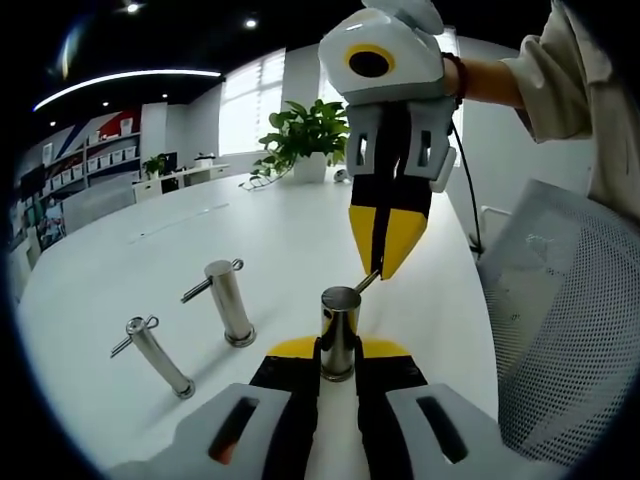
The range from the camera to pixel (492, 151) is 1619 mm.
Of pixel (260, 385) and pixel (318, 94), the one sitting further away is pixel (318, 94).
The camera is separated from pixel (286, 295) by 198 mm.
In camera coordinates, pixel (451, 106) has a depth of 92 mm.
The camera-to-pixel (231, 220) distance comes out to 396 mm.
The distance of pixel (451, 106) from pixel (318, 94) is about 2847 mm.
